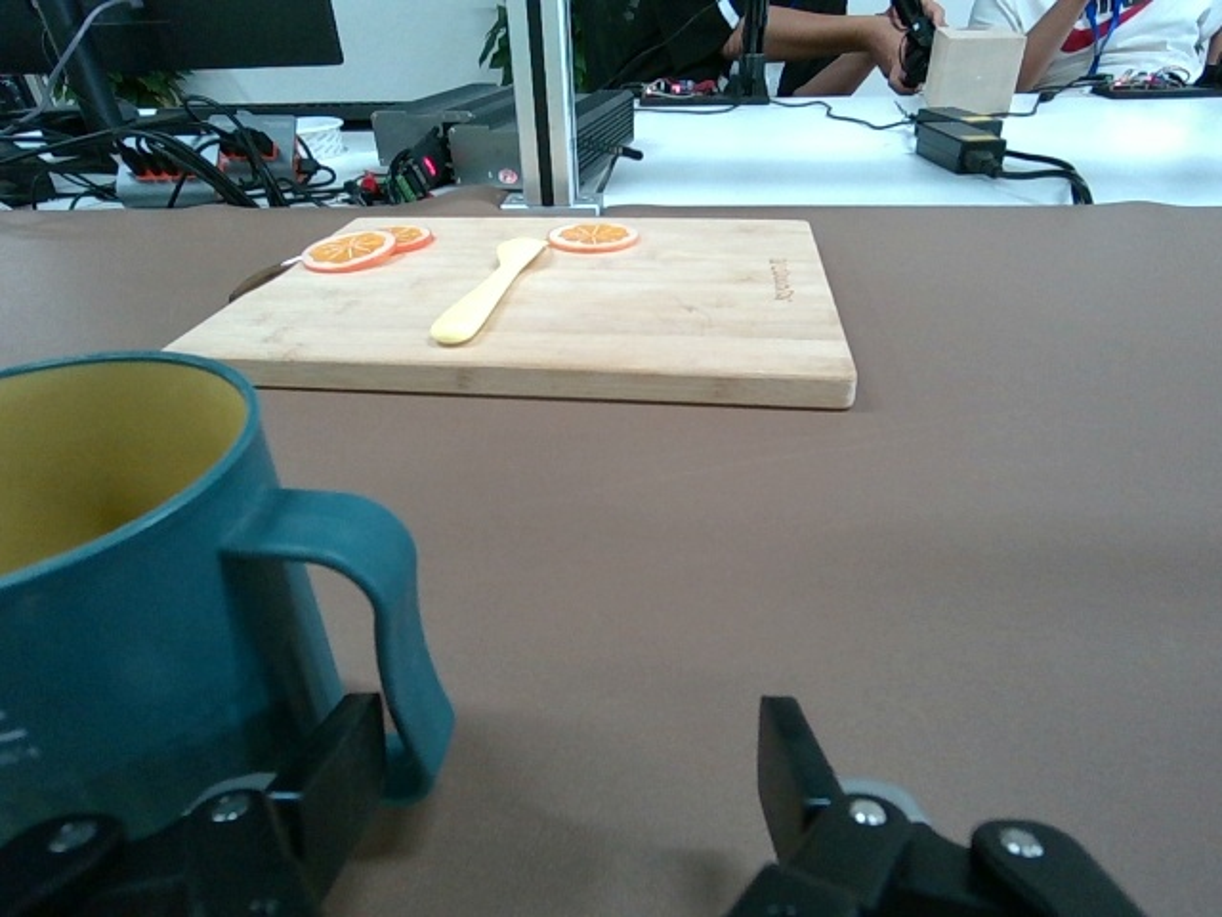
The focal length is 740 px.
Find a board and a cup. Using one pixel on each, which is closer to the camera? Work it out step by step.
Board: at (632, 327), depth ≈ 36.4 cm
Cup: at (113, 574), depth ≈ 10.8 cm
Depths: 10.8 < 36.4
Answer: cup
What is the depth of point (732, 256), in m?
0.45
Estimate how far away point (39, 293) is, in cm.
47.6
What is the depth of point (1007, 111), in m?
0.98
